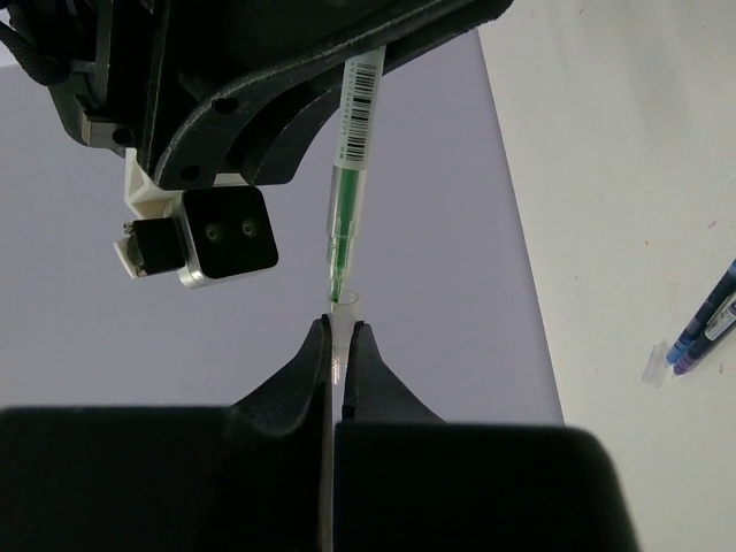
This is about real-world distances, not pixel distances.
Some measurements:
Q: Measure the point at (485, 228) to the point at (603, 276), straight line. No need to be exact.
A: 260 millimetres
Q: Say how far the point at (151, 430) is from the point at (326, 504). No need to be exact.
A: 47 millimetres
Q: Please tell me the depth of the point at (485, 228) as seen from the camera. No need to be exact.
A: 679 millimetres
Q: depth check: the point at (326, 504) vs the point at (603, 276), which is farther
A: The point at (603, 276)
Q: Report the depth value at the point at (604, 143). No need to be exact.
A: 394 millimetres
Q: How far does the camera sit from the point at (151, 430)? No need to be exact.
A: 33 millimetres
